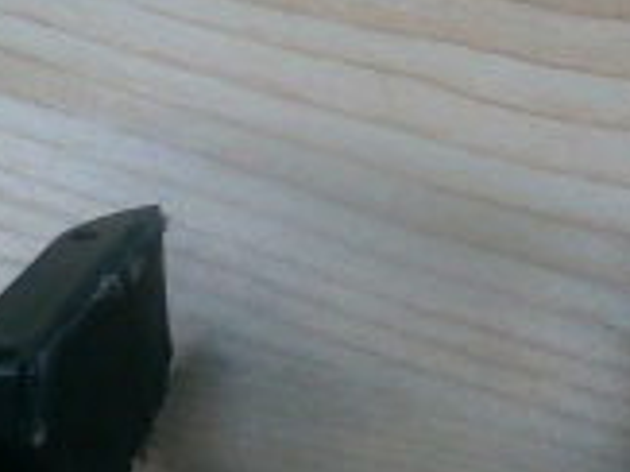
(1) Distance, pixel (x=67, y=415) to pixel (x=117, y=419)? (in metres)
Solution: roughly 0.011 metres
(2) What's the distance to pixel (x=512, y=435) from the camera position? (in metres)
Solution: 0.101 metres from the camera.
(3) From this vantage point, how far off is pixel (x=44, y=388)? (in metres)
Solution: Roughly 0.065 metres.
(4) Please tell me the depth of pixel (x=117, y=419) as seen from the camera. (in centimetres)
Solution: Approximately 7.9 centimetres.
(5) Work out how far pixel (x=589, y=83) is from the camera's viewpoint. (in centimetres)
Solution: I'd say 12.6 centimetres.
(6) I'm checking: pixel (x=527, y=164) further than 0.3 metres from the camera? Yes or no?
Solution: no
